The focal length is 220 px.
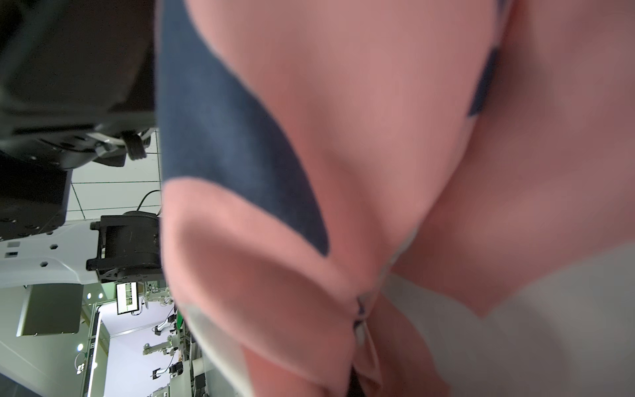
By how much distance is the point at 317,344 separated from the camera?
69 millimetres

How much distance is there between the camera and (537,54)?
4.6 centimetres

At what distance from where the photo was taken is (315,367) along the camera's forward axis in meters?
0.07

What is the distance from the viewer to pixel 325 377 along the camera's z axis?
63 mm

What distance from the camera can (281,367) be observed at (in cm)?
6.5

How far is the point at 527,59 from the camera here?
0.05 meters

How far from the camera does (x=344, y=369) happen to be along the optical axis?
0.236 ft

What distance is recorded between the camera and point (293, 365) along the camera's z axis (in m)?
0.07
